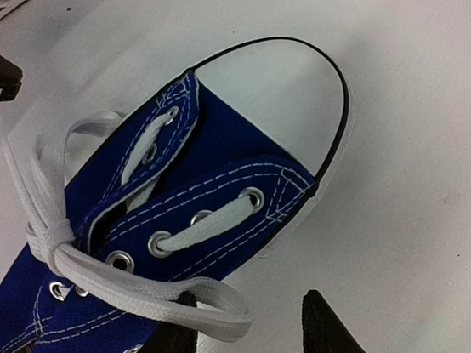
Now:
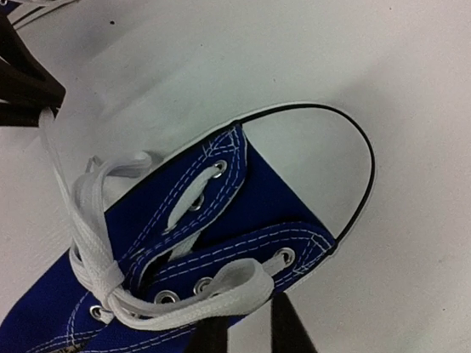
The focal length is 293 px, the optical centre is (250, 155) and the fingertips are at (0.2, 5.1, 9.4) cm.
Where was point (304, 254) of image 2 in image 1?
[276, 195]
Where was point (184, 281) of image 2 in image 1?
[137, 238]
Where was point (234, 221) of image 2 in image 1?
[189, 166]
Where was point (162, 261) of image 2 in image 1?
[114, 219]
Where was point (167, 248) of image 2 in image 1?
[114, 202]
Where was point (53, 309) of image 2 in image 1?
[24, 298]
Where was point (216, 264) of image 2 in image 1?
[170, 213]
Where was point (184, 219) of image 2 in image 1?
[137, 172]
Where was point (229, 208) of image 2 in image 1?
[183, 153]
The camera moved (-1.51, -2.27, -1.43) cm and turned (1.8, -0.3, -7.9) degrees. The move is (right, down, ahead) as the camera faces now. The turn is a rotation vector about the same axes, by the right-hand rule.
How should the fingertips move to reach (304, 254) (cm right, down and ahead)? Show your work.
Same point in image 1: (276, 195)
Lens distortion: too large to triangulate
Estimated depth: about 11.5 cm
Right of the camera: about 2.2 cm
Down from the camera: about 4.1 cm
From the fingertips = (right, down, depth) - fingertips = (2.2, 4.1, 11.5) - (0.2, 5.1, 9.4) = (2.0, -1.0, 2.1) cm
Between the fingers? no
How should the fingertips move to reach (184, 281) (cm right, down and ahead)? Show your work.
Same point in image 1: (137, 238)
Lens distortion: significant, but it mostly cancels in the depth
Corrected for the turn = (137, 238) rotated by (-1.8, 0.3, 7.9) degrees = (127, 231)
Parallax in x = 127 - 184 = -57 px
Pixels from centre = 127 - 250 = -123 px
Depth = (focal length * move right - pixels from centre * move ahead) / parallax = (293 * (-1.51) - (-123) * (-1.43)) / (-57) = (-442.43 - 175.89) / (-57) = -618.32 / (-57) = 10.8 cm
Right of the camera: about -2.6 cm
Down from the camera: about 5.1 cm
From the fingertips = (right, down, depth) - fingertips = (-2.6, 5.1, 10.8) - (0.2, 5.1, 9.4) = (-2.8, 0.0, 1.4) cm
Between the fingers? maybe
